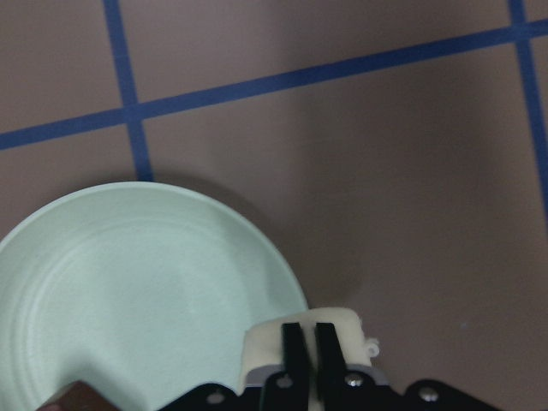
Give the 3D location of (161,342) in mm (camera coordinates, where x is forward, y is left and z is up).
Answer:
(242, 71, -84)

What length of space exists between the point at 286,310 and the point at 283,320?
68 mm

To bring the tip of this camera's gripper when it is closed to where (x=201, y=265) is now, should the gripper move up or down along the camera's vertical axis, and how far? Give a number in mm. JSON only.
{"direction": "up", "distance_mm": 22}

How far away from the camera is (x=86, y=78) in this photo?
0.240 metres

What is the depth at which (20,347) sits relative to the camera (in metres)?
0.238

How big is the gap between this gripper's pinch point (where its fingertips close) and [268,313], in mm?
81

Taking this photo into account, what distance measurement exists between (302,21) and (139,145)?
0.408 ft

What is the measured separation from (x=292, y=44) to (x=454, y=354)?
216 mm

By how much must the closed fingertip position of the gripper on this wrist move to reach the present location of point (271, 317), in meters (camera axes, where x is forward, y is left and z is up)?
(0.078, 0.016, -0.009)

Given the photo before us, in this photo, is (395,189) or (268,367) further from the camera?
(395,189)

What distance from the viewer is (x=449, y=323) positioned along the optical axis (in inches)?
9.69

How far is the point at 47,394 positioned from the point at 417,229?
0.816ft

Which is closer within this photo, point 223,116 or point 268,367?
point 268,367

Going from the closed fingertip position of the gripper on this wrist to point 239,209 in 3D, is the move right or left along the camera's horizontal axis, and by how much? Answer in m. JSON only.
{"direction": "left", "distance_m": 0.035}

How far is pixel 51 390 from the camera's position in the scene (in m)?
0.242

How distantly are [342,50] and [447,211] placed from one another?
0.118 metres

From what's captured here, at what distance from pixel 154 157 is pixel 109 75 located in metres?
0.057

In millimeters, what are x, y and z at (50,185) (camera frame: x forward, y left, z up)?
(242, 139, 12)

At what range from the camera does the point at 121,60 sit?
240 mm

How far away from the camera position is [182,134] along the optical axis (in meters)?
0.241

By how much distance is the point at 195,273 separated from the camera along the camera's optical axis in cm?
24.1

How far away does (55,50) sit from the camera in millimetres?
240

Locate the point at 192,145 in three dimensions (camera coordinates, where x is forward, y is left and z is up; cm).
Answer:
(24.1, 5.2, 3.6)

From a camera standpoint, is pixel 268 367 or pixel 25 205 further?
pixel 25 205

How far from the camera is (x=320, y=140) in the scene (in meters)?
0.242
